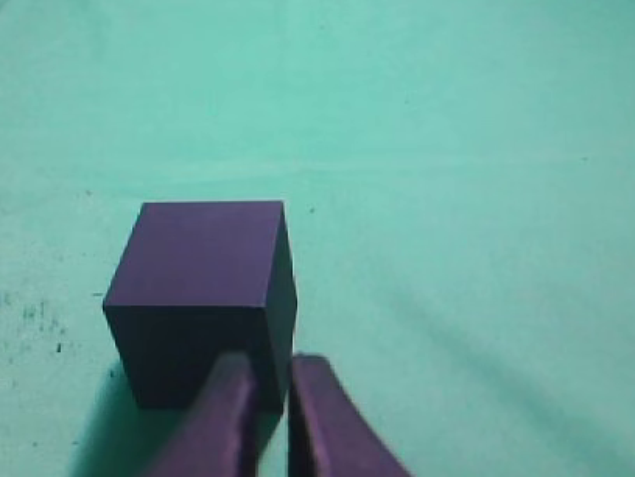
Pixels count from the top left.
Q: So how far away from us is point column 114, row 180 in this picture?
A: 15.1 inches
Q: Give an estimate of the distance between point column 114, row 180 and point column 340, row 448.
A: 12.5 inches
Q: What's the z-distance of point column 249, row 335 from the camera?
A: 9.5 inches
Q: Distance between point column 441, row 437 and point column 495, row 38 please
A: 11.0 inches
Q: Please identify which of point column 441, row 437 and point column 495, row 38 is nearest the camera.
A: Point column 441, row 437
